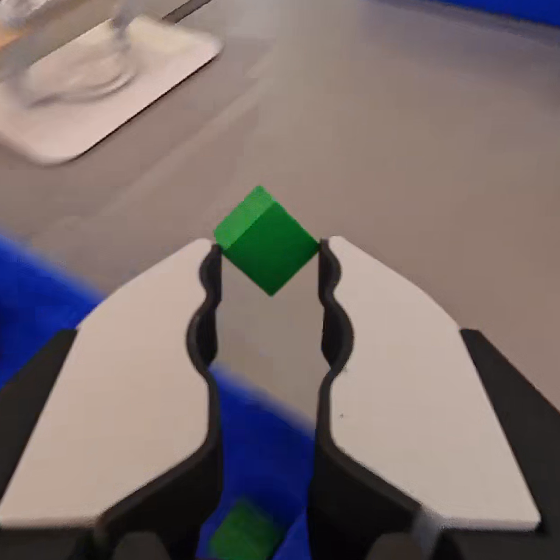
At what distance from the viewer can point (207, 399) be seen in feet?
0.258

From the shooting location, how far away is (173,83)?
18.93 inches

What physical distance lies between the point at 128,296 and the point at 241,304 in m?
0.219

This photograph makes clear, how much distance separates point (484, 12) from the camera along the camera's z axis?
0.521m

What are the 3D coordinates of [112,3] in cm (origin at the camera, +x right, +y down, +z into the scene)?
(-20.7, -34.3, 60.7)

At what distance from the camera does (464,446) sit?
71mm

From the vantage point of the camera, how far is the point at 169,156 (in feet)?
1.375

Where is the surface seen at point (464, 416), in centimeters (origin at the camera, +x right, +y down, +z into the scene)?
(2.9, 2.1, 7.6)

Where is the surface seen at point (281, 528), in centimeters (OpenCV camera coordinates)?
(0.1, 11.2, 22.2)

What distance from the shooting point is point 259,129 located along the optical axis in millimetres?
432

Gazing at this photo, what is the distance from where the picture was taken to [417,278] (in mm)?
323

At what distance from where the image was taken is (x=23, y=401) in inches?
3.07

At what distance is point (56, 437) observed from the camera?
72 millimetres
